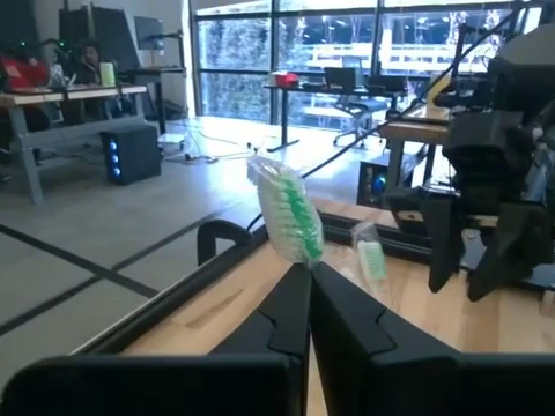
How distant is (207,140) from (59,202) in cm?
220.0

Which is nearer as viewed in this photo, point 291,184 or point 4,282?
point 291,184

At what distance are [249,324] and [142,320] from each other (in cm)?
40.9

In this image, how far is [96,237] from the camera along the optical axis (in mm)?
2516

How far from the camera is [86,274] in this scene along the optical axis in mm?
2086

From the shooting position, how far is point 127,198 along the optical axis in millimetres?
3223

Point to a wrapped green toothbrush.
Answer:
[289, 216]

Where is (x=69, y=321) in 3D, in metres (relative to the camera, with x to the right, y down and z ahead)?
(-0.963, 0.529, 1.718)

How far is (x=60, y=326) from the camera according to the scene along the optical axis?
168.3cm

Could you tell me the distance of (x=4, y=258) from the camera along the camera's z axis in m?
2.241

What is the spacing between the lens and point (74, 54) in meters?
3.444

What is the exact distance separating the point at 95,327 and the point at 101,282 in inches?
14.92

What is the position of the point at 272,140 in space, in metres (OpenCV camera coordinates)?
(-0.067, -0.864, 4.809)

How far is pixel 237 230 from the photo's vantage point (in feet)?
1.978

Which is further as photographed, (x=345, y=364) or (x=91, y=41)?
(x=91, y=41)

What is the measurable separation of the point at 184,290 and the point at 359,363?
0.457 meters

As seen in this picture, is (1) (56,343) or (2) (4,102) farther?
(2) (4,102)

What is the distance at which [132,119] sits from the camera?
3.730 m
